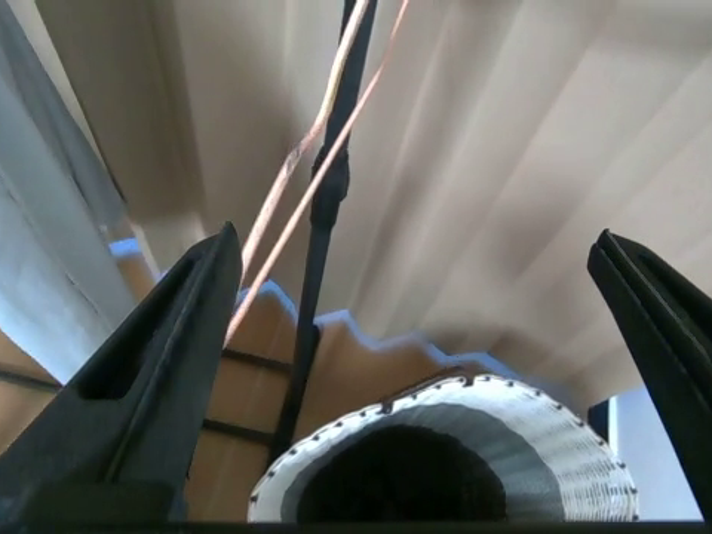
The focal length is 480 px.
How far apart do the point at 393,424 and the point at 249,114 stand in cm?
63.5

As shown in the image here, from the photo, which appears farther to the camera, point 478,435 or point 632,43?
point 478,435

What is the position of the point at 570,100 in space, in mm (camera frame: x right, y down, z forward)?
(268, -208, 584)

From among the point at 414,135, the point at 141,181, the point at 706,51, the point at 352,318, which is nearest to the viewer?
the point at 706,51

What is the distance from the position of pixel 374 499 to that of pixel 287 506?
26.4 cm

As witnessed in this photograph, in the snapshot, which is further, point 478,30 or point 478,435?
point 478,435

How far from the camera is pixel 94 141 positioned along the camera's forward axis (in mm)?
789

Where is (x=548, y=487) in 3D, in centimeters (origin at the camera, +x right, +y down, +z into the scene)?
(33.7, 38.6, 82.2)

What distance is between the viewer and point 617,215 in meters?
0.693

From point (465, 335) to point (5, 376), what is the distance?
975 millimetres

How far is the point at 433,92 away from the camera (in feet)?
2.011

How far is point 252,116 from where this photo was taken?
708mm

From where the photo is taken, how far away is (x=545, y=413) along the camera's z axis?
73.2 centimetres

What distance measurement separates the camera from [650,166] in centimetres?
61.8

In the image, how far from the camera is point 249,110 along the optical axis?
2.284 feet

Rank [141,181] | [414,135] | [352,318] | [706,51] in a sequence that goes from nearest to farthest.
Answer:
[706,51]
[414,135]
[141,181]
[352,318]

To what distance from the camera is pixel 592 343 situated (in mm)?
1009

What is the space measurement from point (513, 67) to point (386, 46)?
15.4 cm

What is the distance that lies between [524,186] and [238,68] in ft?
1.441

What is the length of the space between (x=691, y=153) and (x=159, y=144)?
31.57 inches

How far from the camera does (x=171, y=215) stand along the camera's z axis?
1.026 meters

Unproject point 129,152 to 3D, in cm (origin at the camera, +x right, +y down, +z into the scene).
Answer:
(-37.7, -19.2, 82.6)

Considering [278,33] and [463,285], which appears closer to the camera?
[278,33]
